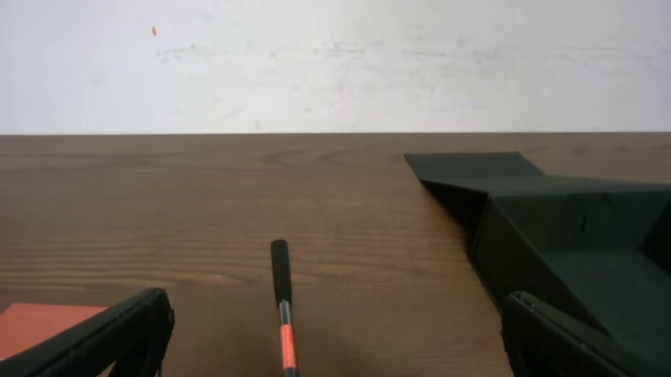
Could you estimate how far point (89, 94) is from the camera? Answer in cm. 54.4 centimetres
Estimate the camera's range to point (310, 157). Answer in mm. 531 millimetres
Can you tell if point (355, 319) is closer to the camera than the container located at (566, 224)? yes
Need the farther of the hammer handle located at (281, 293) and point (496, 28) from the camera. point (496, 28)
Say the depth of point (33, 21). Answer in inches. 19.2 inches
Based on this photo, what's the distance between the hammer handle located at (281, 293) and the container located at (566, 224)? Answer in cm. 28.9 centimetres
